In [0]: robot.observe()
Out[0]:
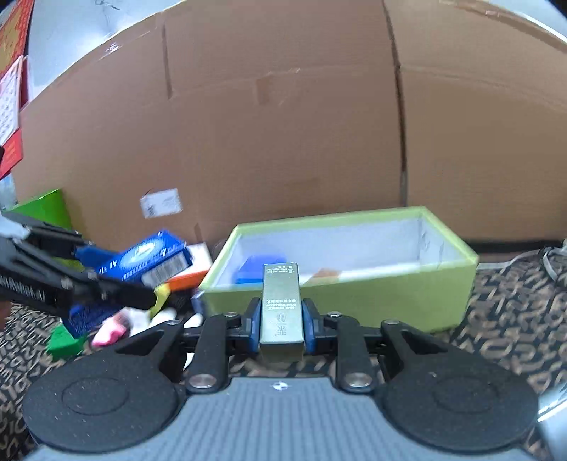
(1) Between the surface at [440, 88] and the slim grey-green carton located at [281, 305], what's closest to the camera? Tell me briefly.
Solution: The slim grey-green carton located at [281, 305] is nearer the lens.
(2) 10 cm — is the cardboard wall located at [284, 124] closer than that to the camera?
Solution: No
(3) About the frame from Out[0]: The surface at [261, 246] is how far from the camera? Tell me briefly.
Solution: That's 39.2 cm.
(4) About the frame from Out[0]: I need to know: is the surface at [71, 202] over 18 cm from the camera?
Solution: Yes
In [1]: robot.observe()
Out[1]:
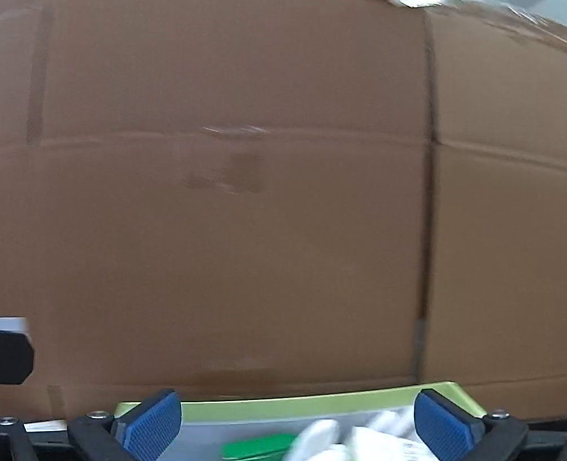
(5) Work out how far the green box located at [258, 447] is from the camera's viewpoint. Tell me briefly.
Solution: Close to 28.2 cm.
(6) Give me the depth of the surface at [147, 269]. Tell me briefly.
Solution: The camera is 32.5 cm from the surface at [147, 269].
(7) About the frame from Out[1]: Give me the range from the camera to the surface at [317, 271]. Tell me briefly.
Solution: It's 33.5 cm away.
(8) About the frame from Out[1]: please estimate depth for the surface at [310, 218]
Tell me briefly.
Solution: About 33.2 cm from the camera.
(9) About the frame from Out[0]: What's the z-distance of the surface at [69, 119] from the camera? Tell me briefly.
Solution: I'd estimate 37.2 cm.
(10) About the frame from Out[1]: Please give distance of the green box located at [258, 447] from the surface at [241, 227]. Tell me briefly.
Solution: Looks like 17.0 cm.
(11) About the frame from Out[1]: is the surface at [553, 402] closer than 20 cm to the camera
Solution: No
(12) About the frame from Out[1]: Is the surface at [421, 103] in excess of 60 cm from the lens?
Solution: No
